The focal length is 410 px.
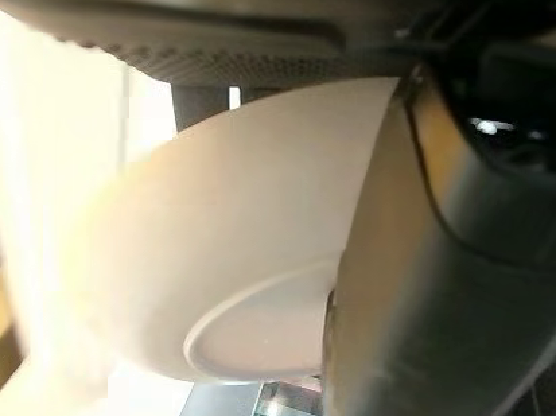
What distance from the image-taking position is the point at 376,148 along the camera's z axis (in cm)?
6.3

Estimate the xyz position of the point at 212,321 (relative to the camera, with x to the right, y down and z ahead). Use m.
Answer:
(-0.016, 0.028, 0.103)

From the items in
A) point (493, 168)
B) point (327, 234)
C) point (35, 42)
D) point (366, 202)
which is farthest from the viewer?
point (35, 42)

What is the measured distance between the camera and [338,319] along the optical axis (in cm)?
7.3

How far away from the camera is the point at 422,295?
0.052 m

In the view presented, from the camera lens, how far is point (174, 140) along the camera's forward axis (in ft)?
0.303

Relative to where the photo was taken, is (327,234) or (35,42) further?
(35,42)

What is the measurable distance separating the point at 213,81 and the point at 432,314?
5.8 centimetres

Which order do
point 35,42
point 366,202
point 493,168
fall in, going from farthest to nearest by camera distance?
point 35,42, point 366,202, point 493,168

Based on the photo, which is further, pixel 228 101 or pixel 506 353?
pixel 228 101

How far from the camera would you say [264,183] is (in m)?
0.090

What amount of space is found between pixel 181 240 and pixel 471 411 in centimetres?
6.8

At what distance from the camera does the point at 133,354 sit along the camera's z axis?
0.325 feet

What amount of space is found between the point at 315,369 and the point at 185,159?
0.076 meters

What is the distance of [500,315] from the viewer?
51 mm

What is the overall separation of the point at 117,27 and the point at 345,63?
3.3cm

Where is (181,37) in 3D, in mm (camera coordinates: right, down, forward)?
(-13, -24, 59)

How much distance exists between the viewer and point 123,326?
104 mm

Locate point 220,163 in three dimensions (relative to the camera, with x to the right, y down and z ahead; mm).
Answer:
(-12, -10, 91)

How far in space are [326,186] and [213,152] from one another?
26mm

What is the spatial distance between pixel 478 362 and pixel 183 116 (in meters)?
0.082

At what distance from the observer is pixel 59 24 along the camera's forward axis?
0.055m

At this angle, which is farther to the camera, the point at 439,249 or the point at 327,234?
the point at 327,234
